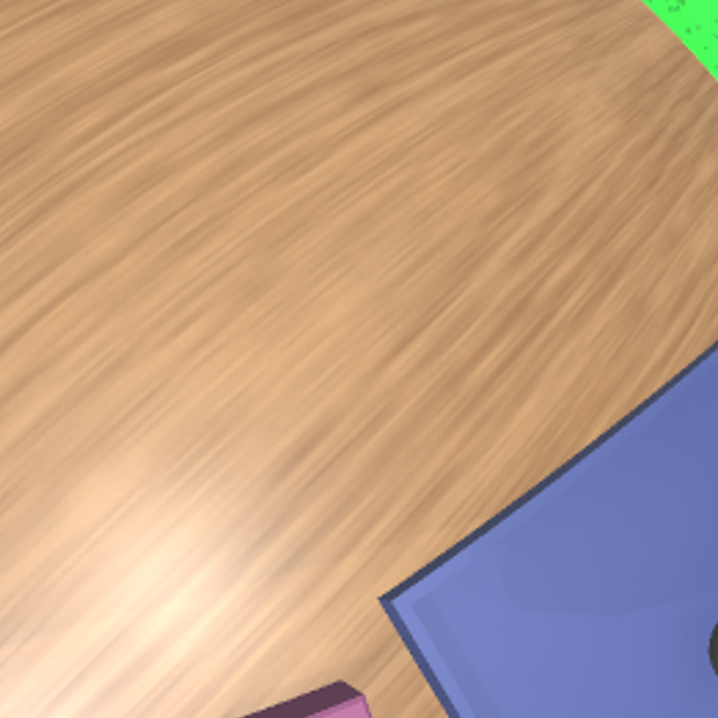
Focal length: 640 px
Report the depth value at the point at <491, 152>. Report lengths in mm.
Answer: approx. 275 millimetres
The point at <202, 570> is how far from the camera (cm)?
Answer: approx. 18.6 centimetres
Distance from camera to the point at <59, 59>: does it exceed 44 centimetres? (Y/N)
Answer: N
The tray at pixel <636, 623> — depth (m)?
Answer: approx. 0.227 metres
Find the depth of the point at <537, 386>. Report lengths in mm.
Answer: approx. 245 millimetres
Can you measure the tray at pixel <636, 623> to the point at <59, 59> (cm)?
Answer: approx. 32.8 centimetres
